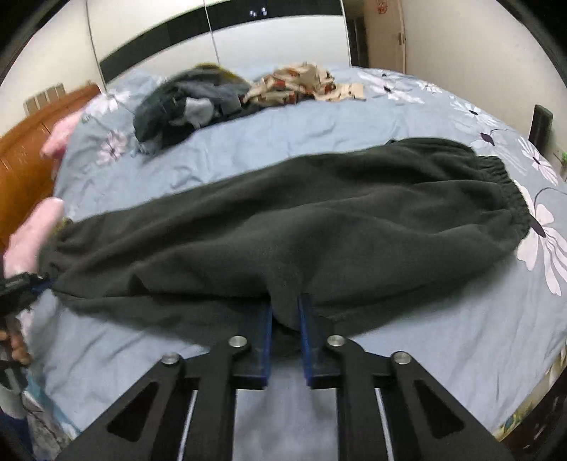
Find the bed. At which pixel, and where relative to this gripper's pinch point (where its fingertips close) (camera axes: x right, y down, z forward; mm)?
(407, 117), offset (268, -307, 226)

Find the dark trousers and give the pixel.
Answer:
[284,220]

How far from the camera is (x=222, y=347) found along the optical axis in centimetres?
7.1

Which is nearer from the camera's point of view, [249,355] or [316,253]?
[249,355]

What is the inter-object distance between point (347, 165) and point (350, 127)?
22.1 centimetres

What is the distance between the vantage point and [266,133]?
1.248ft

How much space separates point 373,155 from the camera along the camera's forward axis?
0.179m

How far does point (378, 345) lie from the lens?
12.8cm

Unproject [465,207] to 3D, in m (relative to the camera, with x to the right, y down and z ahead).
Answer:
(0.156, -0.030, 0.136)

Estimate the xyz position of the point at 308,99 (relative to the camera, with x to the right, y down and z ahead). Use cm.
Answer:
(6.9, -38.3, 48.8)

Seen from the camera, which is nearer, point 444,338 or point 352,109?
point 444,338

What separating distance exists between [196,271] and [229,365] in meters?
0.090

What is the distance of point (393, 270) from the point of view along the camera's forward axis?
12.0cm

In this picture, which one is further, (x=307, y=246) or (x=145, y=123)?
(x=145, y=123)

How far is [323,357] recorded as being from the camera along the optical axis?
70 mm

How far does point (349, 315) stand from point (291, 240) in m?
0.063

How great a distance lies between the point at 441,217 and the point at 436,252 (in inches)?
1.78

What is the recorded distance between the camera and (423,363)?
0.365 feet

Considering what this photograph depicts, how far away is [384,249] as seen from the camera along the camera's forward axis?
126 mm
